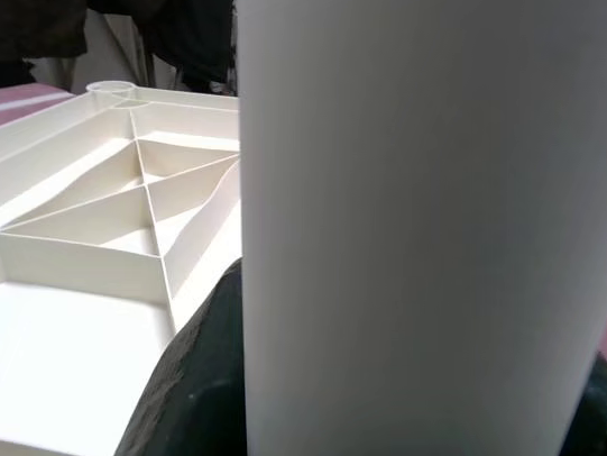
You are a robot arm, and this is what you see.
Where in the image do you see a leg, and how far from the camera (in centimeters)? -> (442, 215), 5 centimeters
